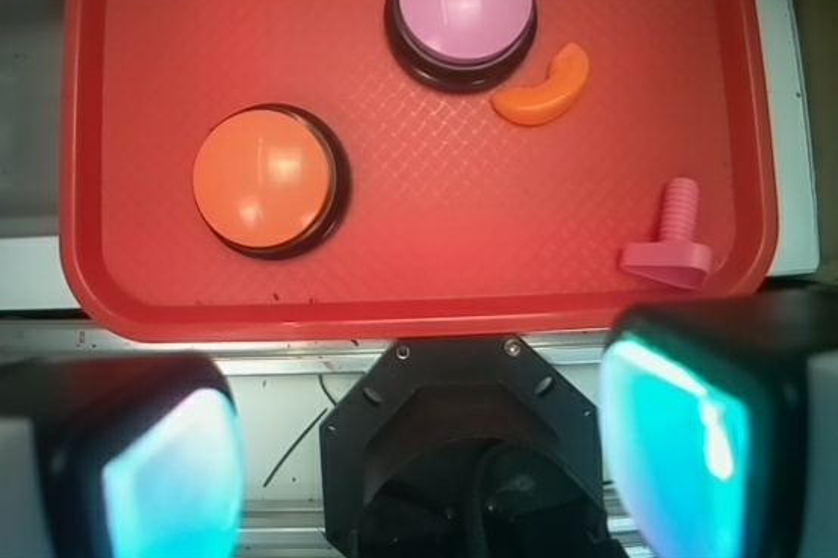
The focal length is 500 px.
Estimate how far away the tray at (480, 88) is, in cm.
28.8
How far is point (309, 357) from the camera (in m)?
0.282
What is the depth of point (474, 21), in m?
0.254
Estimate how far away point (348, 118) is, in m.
0.287
